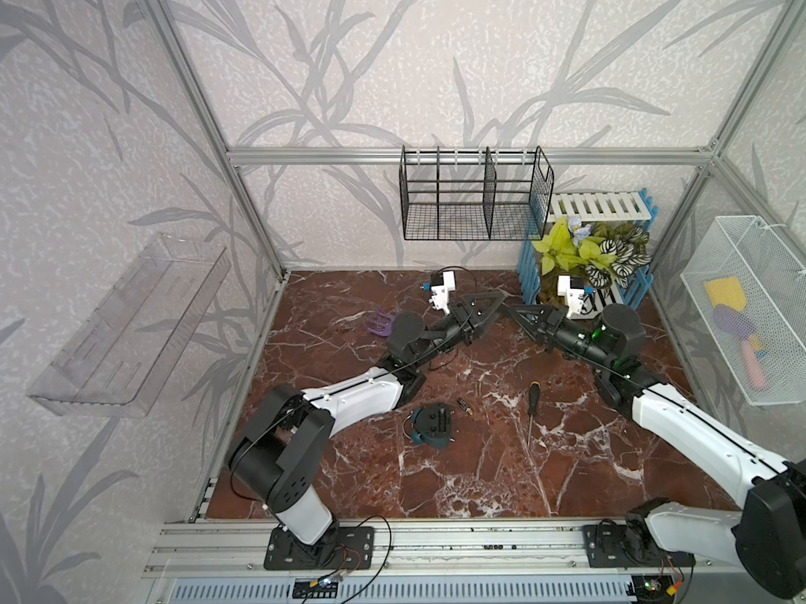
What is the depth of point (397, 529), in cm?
78.9
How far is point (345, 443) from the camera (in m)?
0.89
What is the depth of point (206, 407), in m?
0.92
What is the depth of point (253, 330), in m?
1.13
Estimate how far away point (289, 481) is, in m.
0.45
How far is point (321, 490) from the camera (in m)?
0.83
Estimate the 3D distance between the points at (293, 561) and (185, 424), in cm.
37.2
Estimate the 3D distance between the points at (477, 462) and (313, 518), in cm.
37.5
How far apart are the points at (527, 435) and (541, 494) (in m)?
0.12
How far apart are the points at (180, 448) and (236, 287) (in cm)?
41.4
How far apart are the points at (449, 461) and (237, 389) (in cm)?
59.3
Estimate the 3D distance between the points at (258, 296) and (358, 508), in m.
0.69
